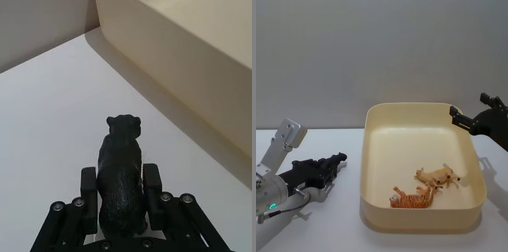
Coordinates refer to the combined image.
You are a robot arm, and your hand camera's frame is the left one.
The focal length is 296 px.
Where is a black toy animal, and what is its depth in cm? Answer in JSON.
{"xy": [119, 173], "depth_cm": 16.1}
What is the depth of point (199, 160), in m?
0.23
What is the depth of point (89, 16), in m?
0.34
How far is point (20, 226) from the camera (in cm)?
20.3
